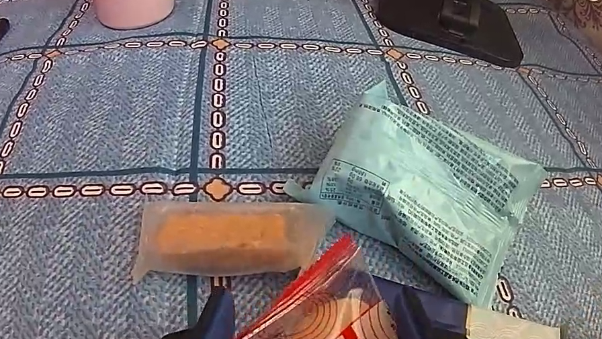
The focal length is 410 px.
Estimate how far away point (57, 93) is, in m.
0.221
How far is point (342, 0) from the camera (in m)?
0.343
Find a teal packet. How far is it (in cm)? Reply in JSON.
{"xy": [406, 179], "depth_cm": 16.8}
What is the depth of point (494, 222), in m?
0.178
